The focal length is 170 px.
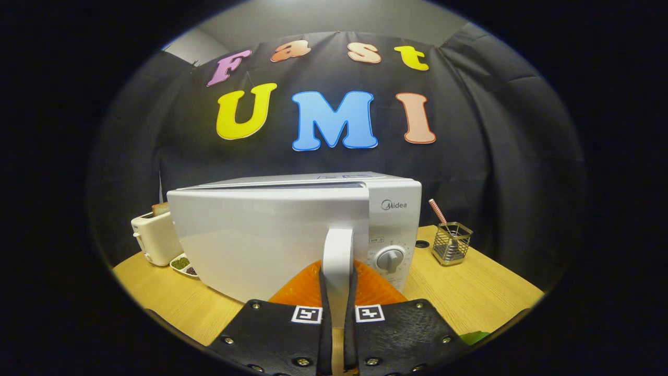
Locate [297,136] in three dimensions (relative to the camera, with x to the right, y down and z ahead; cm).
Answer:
(-15.9, -25.5, 60.6)

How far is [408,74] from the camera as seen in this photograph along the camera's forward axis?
577 mm

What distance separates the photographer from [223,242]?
0.490ft

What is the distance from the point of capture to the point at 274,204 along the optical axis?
0.453ft

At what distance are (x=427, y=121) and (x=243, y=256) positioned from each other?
2.591 ft

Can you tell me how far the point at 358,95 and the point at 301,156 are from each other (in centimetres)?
37.3

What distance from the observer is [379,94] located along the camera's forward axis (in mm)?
589

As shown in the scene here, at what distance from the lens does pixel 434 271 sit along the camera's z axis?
0.321 m

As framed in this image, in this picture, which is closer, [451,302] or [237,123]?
[451,302]

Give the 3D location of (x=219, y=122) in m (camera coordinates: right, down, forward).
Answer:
(-0.555, -0.382, 0.582)

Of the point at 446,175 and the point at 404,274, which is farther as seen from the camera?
the point at 446,175

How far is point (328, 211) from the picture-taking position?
135 millimetres

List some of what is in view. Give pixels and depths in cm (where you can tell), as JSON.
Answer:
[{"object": "control dial", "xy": [390, 259], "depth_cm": 19.7}, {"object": "white microwave", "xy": [292, 230], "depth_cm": 13.8}, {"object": "wire holder", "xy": [452, 243]}, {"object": "pale wooden counter", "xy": [469, 288]}, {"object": "small dish", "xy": [182, 264]}, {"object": "white toaster", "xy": [154, 238]}]

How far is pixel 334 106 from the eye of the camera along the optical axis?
0.593 m

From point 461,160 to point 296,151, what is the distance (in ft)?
2.241

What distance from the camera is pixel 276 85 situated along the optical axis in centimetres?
57.4

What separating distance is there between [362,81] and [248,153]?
60.0cm

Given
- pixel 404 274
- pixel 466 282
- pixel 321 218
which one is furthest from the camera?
pixel 466 282
